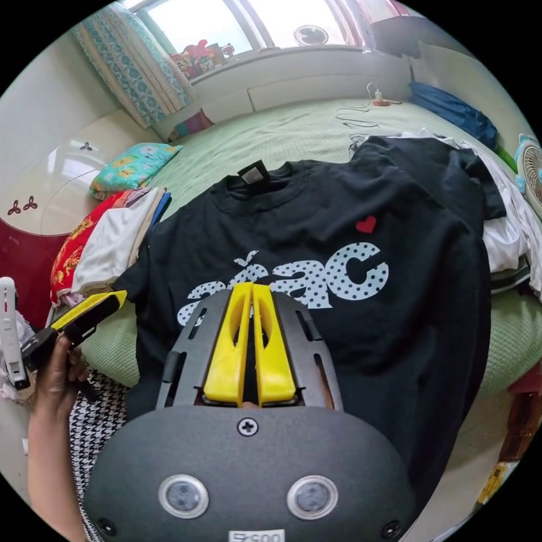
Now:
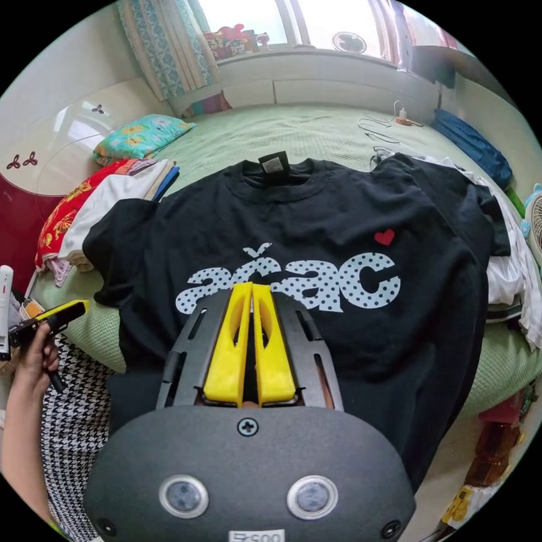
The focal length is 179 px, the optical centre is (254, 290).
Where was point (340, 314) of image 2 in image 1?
[329, 310]
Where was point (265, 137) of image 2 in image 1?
[246, 148]
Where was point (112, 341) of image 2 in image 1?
[130, 363]
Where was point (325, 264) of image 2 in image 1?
[311, 263]
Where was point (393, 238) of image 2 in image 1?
[375, 224]
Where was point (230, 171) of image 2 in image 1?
[215, 189]
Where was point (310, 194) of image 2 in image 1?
[292, 196]
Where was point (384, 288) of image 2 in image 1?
[373, 277]
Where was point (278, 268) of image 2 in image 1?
[265, 273]
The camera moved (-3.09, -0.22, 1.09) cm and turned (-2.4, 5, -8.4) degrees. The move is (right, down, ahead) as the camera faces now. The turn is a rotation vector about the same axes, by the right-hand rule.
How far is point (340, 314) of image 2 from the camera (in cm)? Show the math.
In image 1: (329, 310)
Lens distortion: too large to triangulate
Depth by eye ≈ 18.1 cm
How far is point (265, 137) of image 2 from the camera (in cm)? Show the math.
In image 1: (246, 148)
Lens distortion: too large to triangulate
Depth by eye ≈ 43.6 cm
